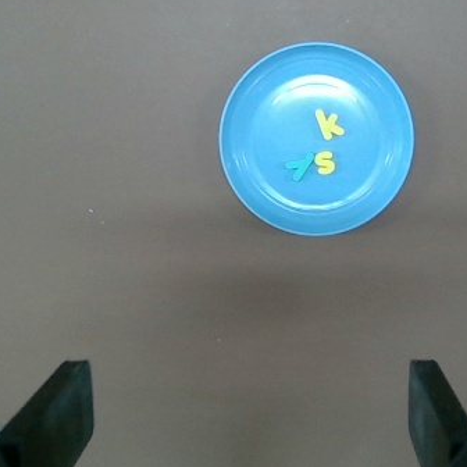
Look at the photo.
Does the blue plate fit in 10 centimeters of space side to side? No
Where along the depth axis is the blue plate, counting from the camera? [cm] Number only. 57
